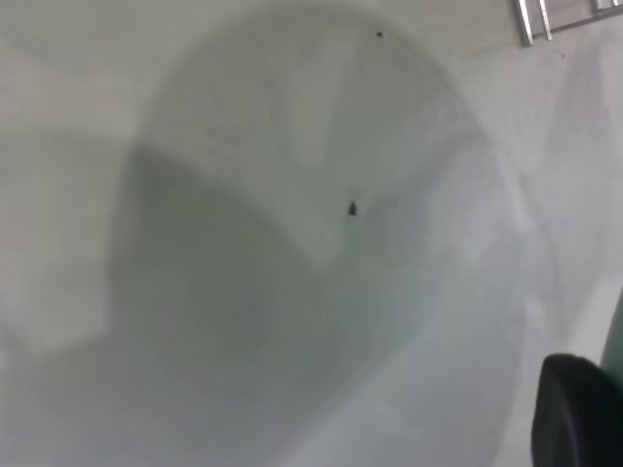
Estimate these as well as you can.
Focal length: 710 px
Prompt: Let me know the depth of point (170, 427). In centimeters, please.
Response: Roughly 19.2 cm from the viewpoint.

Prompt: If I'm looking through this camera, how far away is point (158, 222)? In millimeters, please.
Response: 191 mm, roughly.

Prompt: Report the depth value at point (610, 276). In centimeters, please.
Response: Roughly 38.8 cm from the viewpoint.

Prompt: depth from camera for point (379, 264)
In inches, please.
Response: It's 10.0 in away.

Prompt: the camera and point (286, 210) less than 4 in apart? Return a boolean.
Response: false

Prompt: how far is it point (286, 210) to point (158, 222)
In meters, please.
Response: Around 0.047 m, point to point.

